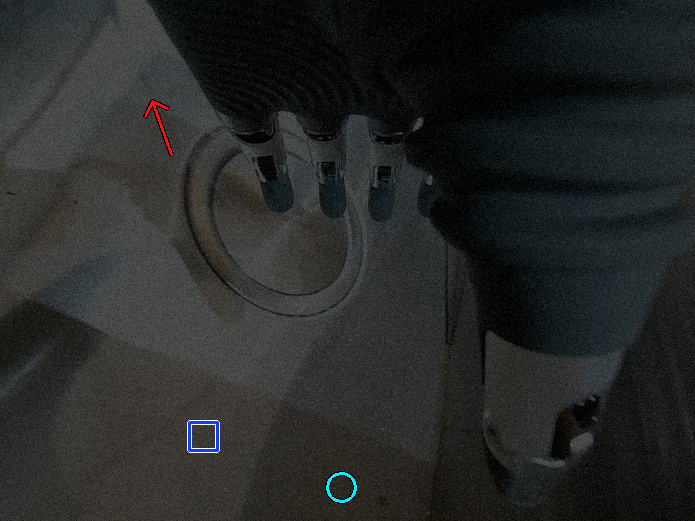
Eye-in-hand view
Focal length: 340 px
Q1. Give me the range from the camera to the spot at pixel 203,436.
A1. approximately 17.9 cm

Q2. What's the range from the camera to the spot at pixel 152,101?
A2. approximately 20.2 cm

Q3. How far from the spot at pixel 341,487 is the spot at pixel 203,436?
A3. approximately 10.6 cm

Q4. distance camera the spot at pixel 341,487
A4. approximately 23.1 cm

